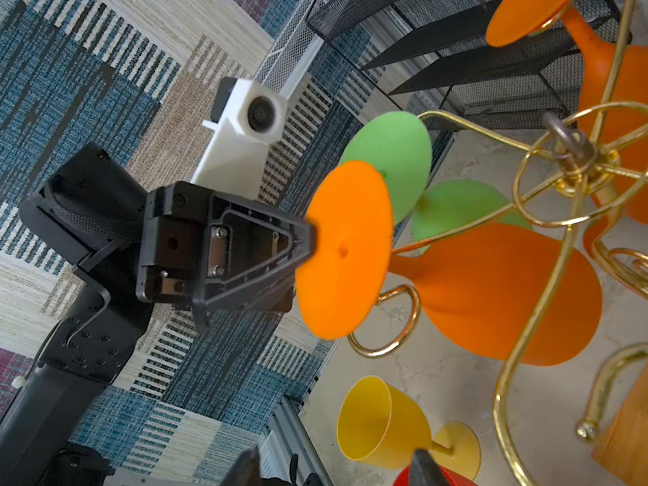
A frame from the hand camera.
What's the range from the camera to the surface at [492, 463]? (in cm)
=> about 42.4 cm
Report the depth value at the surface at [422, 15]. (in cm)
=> about 68.2 cm
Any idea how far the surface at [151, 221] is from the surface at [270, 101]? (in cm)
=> about 10.5 cm
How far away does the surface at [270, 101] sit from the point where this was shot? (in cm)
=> about 25.1 cm
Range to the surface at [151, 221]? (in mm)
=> about 222 mm
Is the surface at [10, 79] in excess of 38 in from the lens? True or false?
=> false
